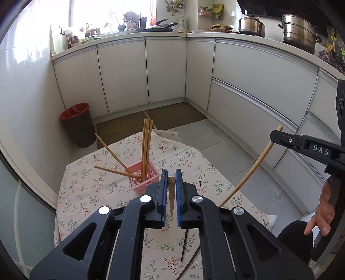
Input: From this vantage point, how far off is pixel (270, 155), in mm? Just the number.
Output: 654
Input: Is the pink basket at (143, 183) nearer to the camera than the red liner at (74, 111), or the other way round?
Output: pink basket
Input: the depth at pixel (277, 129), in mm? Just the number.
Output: 168
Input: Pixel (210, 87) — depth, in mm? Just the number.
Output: 999
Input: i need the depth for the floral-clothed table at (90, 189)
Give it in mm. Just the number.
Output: 385
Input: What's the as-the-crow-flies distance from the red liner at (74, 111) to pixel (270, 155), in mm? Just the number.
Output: 1474
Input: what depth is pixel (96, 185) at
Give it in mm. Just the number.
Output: 401
